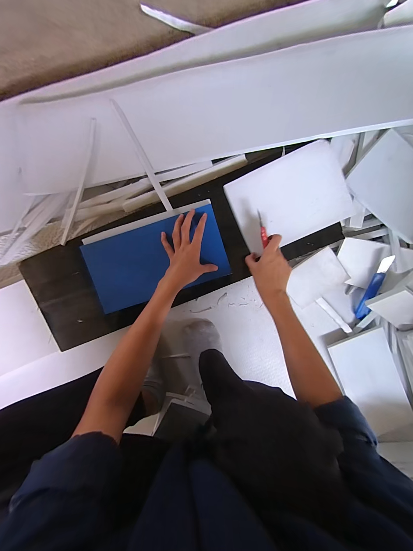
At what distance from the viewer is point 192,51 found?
0.483 meters

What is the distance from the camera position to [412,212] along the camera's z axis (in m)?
0.446

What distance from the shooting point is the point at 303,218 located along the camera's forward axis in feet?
1.473

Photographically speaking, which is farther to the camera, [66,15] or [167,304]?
[66,15]

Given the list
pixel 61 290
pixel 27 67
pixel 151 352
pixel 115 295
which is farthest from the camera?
pixel 27 67

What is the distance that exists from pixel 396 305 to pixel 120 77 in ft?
2.597

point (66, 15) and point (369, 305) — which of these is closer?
point (369, 305)

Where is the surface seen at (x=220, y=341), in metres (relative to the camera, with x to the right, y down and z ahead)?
(0.037, 0.170, 0.547)

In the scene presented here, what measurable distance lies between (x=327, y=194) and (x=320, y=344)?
0.361m

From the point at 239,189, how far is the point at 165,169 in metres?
0.169

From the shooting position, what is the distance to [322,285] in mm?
508

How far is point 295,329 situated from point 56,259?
530 mm

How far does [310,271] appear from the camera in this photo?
49.9 centimetres

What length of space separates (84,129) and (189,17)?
0.423 metres

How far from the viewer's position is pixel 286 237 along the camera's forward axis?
1.492 feet

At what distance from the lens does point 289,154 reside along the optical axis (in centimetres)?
43.6

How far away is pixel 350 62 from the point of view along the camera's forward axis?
1.472 feet

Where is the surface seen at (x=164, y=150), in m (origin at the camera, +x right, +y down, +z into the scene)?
(-0.095, -0.280, 0.475)

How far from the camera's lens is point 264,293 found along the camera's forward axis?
1.283ft

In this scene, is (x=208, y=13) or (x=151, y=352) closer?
(x=151, y=352)

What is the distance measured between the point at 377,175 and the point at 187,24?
61.8 cm

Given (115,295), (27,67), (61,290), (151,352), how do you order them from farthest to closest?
(27,67) → (61,290) → (115,295) → (151,352)

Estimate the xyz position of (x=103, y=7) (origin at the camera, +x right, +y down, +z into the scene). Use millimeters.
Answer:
(-269, -697, 552)
